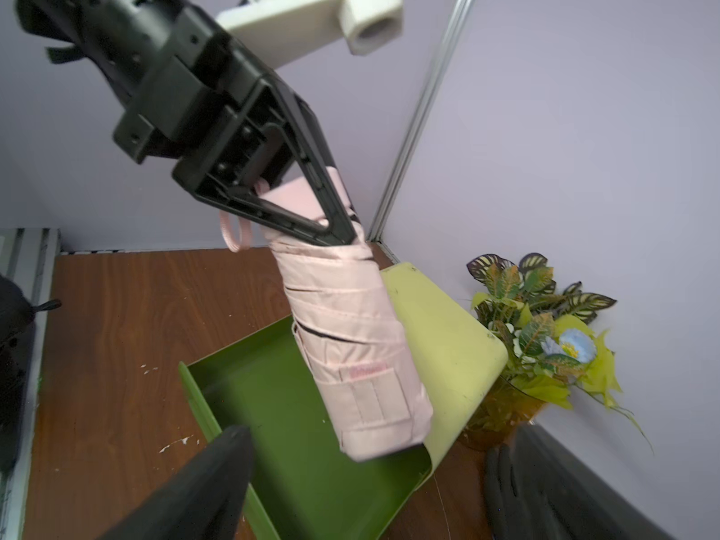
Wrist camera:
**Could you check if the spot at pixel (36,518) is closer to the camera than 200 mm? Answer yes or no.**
no

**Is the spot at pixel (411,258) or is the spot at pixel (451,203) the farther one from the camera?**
spot at pixel (411,258)

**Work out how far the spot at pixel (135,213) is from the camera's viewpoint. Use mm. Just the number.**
614

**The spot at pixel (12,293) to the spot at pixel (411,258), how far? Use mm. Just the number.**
743

